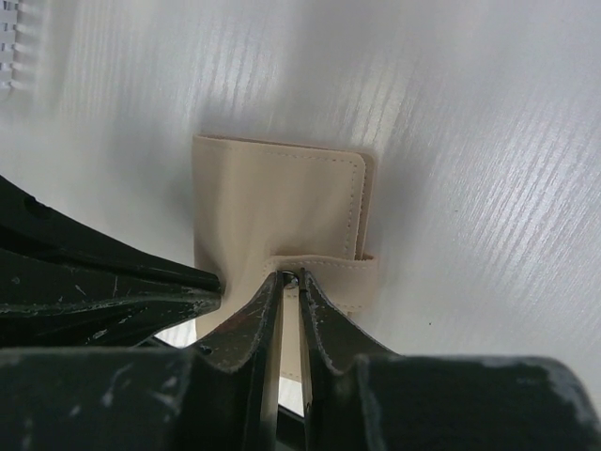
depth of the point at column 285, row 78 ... 5.8 in
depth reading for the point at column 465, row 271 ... 5.6 in
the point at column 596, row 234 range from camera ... 4.9 in
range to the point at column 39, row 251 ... 4.3 in
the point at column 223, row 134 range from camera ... 6.4 in
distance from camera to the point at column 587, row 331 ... 5.2 in
